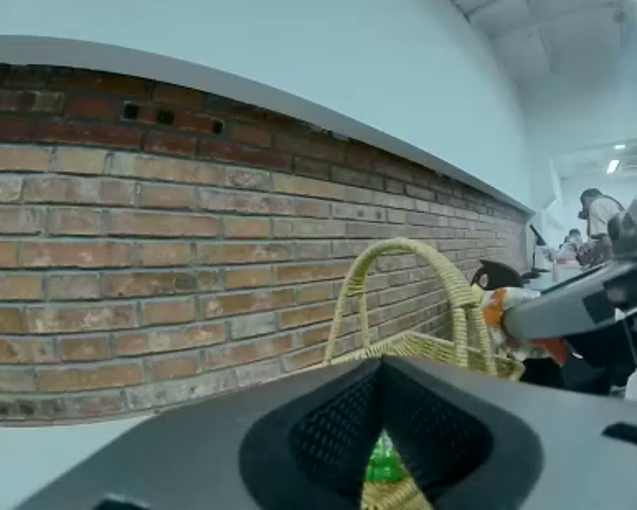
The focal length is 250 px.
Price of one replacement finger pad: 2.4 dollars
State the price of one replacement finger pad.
2.4 dollars
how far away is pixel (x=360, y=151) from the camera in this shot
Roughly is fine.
796 millimetres
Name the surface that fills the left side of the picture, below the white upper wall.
A brick wall
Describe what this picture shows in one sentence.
A gripper's dark fingers are in front of a woven basket with an arched handle, beside a brick wall, with another robot arm on the right and people in the background.
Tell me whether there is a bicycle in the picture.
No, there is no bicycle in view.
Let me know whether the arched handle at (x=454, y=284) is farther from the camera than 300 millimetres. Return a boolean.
False
